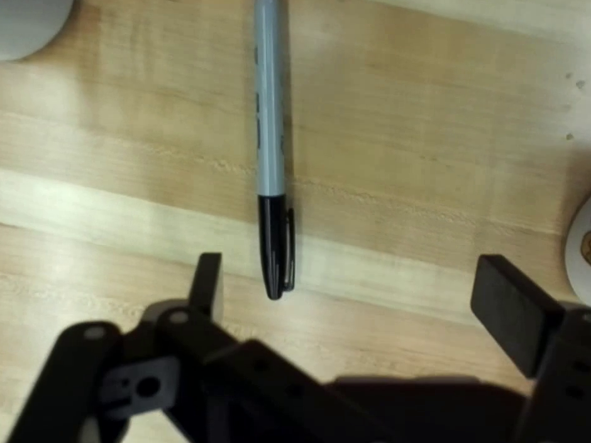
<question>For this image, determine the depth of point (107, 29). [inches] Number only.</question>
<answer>7.7</answer>
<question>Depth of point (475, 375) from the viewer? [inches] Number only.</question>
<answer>9.6</answer>
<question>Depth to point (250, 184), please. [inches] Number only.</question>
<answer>8.5</answer>
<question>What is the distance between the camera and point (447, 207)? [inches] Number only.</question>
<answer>8.7</answer>
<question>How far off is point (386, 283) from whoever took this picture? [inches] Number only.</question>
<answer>9.1</answer>
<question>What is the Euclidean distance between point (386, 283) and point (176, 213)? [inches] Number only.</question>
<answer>4.2</answer>
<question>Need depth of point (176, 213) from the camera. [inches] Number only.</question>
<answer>8.6</answer>
